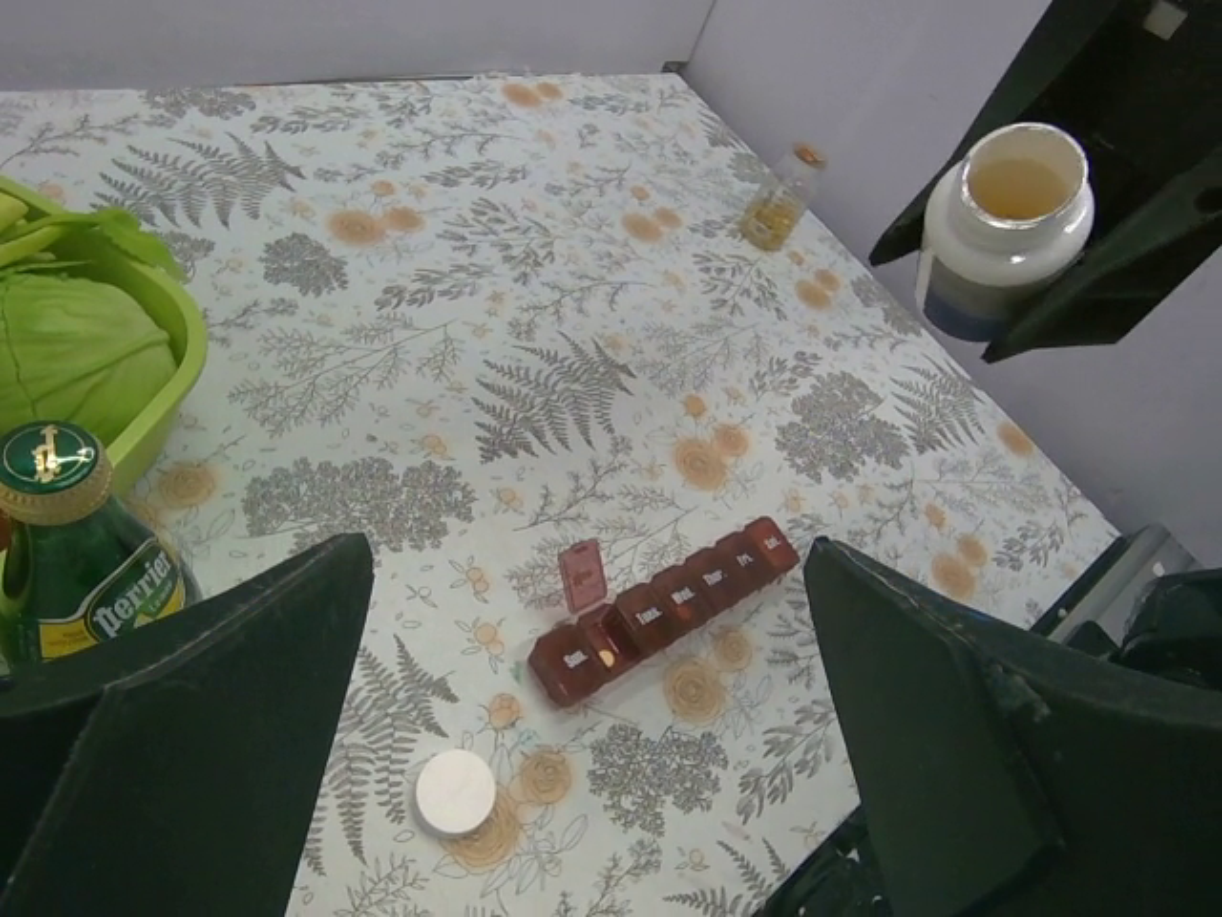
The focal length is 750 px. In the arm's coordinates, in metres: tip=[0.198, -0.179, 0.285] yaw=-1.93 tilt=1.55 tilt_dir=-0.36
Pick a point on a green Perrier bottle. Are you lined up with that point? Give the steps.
Green Perrier bottle: pixel (90, 574)
Spot straight below the gripper: (384, 840)
Error right in the image ≈ -0.121 m
Error up in the image ≈ 0.039 m
Image right, in the arm's axes = (cos(yaw), sin(yaw)) = (cos(-1.93), sin(-1.93)) = (-0.352, -0.936)
Image up, in the arm's axes = (-sin(yaw), cos(yaw)) = (0.936, -0.352)
Move = error right × image right + error up × image up = -0.121 × (-0.352, -0.936) + 0.039 × (0.936, -0.352) = (0.079, 0.100) m
Target = tip + move = (0.198, -0.179) + (0.079, 0.100) = (0.277, -0.079) m
Length of the move = √(0.079² + 0.100²) = 0.127 m
Lined up (within 0.02 m)? 0.127 ≥ 0.02, so no
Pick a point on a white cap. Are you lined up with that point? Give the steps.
White cap: pixel (455, 784)
Spot straight below the gripper: (384, 840)
Error right in the image ≈ 0.027 m
Error up in the image ≈ 0.025 m
Image right, in the arm's axes = (cos(yaw), sin(yaw)) = (cos(-1.93), sin(-1.93)) = (-0.352, -0.936)
Image up, in the arm's axes = (-sin(yaw), cos(yaw)) = (0.936, -0.352)
Move = error right × image right + error up × image up = 0.027 × (-0.352, -0.936) + 0.025 × (0.936, -0.352) = (0.014, -0.034) m
Target = tip + move = (0.198, -0.179) + (0.014, -0.034) = (0.212, -0.213) m
Length of the move = √(0.014² + (-0.034)²) = 0.037 m
Lined up (within 0.02 m)? 0.037 ≥ 0.02, so no
